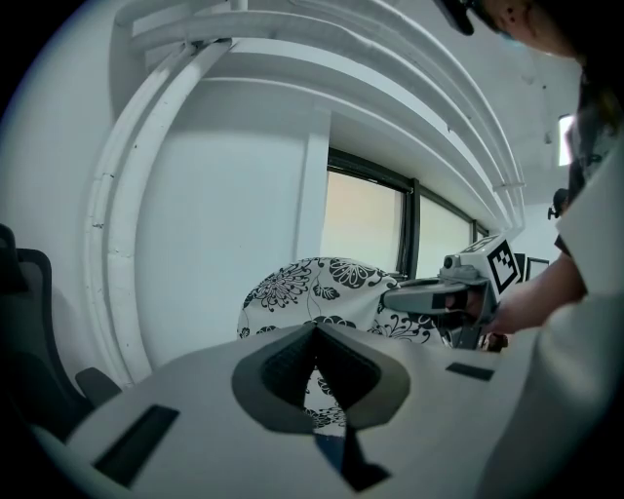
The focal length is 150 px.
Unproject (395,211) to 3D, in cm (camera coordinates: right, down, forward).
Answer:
(59.2, -28.1, 93.8)

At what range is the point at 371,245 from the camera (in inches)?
35.39

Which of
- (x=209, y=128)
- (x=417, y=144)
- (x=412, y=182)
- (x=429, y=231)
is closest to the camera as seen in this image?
(x=209, y=128)

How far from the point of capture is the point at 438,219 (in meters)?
1.063

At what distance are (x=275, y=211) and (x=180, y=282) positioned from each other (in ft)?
1.379

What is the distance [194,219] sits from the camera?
16.38 inches

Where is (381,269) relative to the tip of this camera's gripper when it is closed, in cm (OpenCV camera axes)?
(46.6, 7.3, 82.2)

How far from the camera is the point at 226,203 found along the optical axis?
0.445 m

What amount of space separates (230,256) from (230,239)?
0.194 ft

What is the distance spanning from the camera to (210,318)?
44.5 centimetres

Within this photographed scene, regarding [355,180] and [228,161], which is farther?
[355,180]

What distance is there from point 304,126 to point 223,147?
32.6 cm

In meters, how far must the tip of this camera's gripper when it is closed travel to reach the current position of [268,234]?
0.426

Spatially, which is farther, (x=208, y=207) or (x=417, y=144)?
(x=417, y=144)

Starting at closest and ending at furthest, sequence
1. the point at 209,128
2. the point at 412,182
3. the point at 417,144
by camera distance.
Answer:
the point at 209,128
the point at 417,144
the point at 412,182

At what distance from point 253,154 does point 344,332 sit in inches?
23.19

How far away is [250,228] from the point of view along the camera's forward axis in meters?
0.473

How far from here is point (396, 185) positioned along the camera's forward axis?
2.779 ft

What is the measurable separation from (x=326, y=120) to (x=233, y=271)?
0.715 metres

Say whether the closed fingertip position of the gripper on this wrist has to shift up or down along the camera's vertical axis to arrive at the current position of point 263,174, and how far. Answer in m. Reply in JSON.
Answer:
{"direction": "up", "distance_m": 0.320}

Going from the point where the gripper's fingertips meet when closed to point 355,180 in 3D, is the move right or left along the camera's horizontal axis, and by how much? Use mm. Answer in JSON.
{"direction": "right", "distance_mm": 264}

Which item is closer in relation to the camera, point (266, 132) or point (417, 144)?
point (266, 132)

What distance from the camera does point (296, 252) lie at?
51.7 cm

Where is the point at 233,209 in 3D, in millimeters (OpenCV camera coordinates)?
(-262, -141, 453)

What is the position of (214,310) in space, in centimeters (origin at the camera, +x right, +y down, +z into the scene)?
(-34.6, 21.3, 44.9)

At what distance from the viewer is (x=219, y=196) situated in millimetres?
436

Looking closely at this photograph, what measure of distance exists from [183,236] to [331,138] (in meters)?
0.809
